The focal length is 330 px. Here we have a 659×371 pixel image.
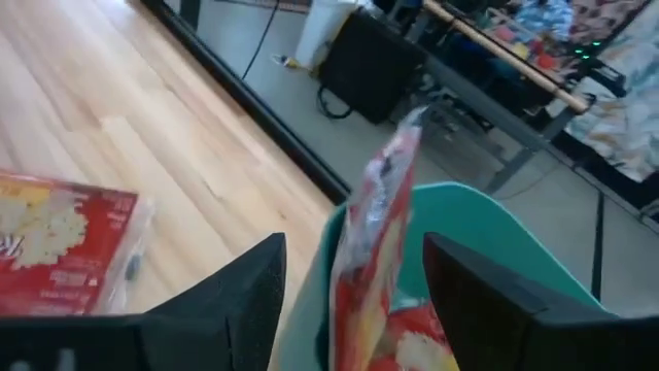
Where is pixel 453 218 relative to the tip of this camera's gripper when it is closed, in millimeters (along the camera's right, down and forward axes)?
(88, 6, 150)

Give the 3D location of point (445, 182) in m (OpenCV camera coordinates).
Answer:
(0.085, -0.003, 0.240)

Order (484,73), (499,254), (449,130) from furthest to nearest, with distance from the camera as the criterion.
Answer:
1. (449,130)
2. (484,73)
3. (499,254)

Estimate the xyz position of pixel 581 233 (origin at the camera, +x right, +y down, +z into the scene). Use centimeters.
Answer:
(207.4, 37.3, 269.5)

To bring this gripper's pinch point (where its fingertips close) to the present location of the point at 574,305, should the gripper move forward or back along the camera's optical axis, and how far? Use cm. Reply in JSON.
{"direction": "back", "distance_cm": 4.7}

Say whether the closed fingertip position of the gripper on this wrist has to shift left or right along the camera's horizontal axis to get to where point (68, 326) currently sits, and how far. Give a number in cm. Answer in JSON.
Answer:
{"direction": "left", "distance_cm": 3.7}

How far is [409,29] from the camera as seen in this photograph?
7.813 ft

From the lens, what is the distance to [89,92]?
0.32 m

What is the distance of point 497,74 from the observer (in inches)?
92.09

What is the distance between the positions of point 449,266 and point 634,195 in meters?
4.68

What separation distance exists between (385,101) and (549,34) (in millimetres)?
1249

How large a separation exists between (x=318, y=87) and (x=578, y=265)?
2234 millimetres

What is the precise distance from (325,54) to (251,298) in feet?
8.36

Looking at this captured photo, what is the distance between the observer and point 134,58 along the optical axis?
0.39 m

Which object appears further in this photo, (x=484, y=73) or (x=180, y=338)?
(x=484, y=73)

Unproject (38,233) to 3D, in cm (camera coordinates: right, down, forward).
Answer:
(-17.3, 2.8, 19.9)

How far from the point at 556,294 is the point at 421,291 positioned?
22.9 centimetres

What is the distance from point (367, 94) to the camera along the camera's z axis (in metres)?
2.37

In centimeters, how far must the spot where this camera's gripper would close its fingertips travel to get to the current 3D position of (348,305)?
2.6

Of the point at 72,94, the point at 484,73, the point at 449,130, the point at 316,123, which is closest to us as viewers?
the point at 72,94

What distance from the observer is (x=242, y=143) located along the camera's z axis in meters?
0.37

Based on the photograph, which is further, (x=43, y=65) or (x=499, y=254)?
(x=43, y=65)

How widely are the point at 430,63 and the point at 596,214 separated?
7.441 feet

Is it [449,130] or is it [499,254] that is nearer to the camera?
[499,254]

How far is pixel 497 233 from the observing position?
0.25 meters

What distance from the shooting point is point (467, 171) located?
2.56 m

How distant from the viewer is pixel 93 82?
0.33 meters
